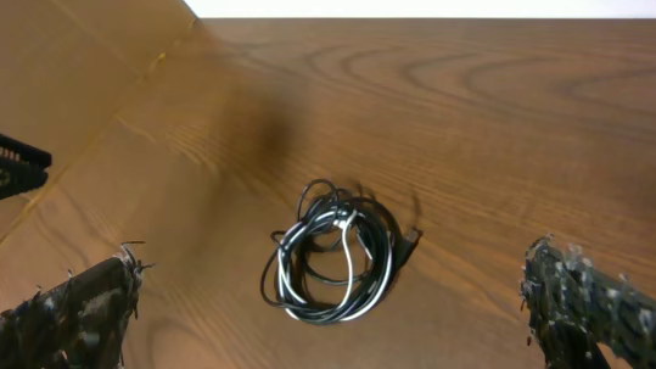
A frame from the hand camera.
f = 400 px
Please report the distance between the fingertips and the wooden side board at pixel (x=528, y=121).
39.3 cm
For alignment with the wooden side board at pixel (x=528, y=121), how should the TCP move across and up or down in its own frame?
right 21.9 cm, then down 7.5 cm
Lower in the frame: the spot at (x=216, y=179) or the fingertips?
the fingertips
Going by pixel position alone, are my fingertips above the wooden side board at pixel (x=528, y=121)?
no
